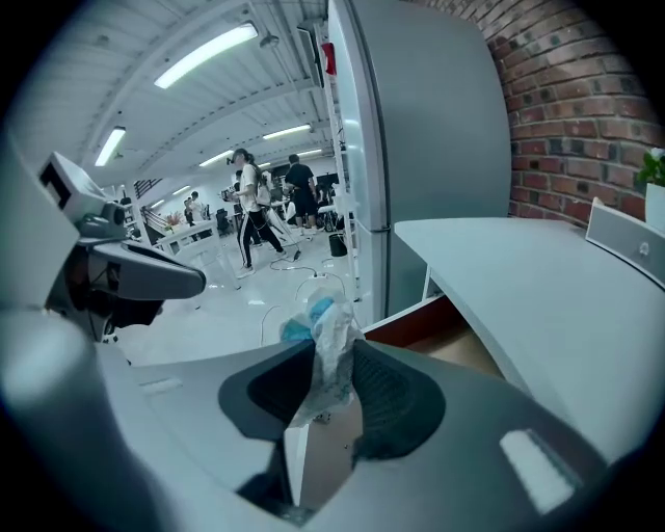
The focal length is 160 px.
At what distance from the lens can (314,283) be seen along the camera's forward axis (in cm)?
146.7

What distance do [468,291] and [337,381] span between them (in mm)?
112

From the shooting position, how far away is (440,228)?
20.3cm

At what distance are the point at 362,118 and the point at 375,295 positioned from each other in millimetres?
505

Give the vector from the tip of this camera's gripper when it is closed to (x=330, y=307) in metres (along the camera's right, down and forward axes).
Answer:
(0.003, -0.022, 0.003)

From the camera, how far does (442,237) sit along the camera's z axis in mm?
174

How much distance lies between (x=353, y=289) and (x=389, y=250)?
2.318 ft

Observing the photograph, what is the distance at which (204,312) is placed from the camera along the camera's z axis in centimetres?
121.6

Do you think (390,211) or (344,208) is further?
(344,208)

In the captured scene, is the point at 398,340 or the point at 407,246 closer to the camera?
the point at 398,340

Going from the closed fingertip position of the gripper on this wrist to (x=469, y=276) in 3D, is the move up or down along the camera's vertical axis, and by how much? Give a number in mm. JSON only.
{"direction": "up", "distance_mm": 42}

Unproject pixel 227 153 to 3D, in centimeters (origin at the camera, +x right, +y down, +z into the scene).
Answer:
(-285.5, -286.7, 309.4)

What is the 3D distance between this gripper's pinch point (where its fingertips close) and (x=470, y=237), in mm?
208

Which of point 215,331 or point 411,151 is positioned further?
point 215,331

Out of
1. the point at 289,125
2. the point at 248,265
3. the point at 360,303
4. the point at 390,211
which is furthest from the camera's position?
the point at 289,125

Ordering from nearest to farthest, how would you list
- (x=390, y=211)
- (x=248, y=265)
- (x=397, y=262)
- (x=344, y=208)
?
1. (x=390, y=211)
2. (x=397, y=262)
3. (x=344, y=208)
4. (x=248, y=265)

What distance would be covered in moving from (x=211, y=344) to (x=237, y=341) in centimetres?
23.4

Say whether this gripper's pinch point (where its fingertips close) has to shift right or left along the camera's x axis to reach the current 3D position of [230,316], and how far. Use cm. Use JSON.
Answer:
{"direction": "left", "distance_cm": 90.1}

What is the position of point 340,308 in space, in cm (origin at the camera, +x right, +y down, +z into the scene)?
(0.3, 3.2, 11.0)

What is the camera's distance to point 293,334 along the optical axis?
10.4cm

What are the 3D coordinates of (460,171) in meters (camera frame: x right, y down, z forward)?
(0.348, -0.256, 0.334)

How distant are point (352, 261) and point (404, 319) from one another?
759 millimetres

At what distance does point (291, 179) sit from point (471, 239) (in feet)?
9.941

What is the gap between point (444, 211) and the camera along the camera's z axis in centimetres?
38.7

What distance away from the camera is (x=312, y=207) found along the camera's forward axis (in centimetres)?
289.9

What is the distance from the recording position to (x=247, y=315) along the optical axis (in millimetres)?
1147

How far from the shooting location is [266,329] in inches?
39.23
